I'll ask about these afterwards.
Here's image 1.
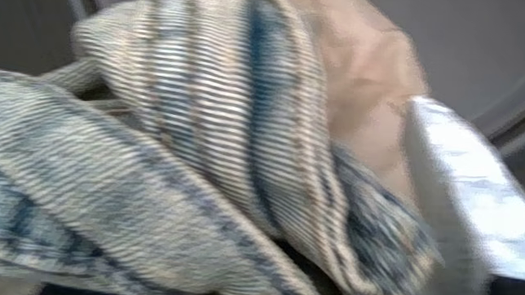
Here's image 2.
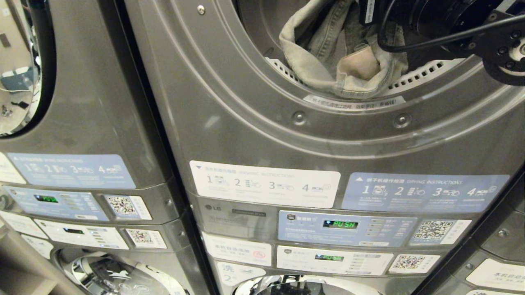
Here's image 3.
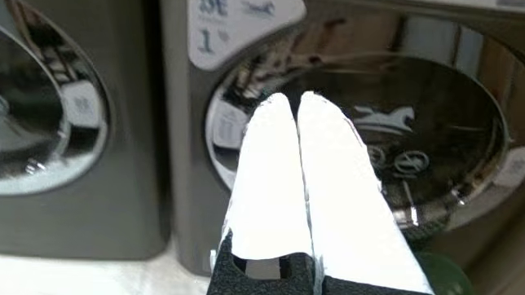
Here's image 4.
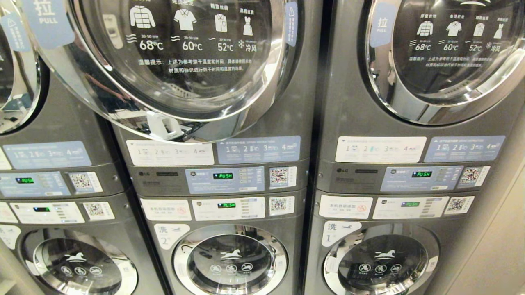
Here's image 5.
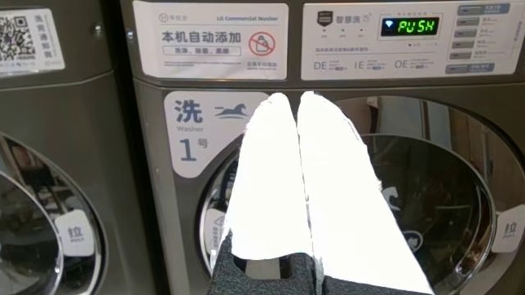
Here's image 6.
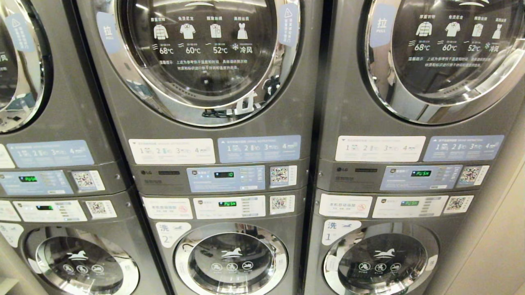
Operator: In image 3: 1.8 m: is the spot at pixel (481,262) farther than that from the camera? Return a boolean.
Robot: False
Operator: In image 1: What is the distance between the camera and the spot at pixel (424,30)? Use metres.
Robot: 0.563 m.
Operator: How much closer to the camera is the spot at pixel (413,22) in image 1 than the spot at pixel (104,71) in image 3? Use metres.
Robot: 0.227 m.
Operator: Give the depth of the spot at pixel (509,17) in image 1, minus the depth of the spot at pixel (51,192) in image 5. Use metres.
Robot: -0.260 m.
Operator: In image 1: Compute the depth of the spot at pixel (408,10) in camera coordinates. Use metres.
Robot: 0.560 m.
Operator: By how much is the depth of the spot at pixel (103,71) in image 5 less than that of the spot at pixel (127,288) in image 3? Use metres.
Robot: 0.537 m.
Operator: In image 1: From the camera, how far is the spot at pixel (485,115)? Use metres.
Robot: 0.581 m.
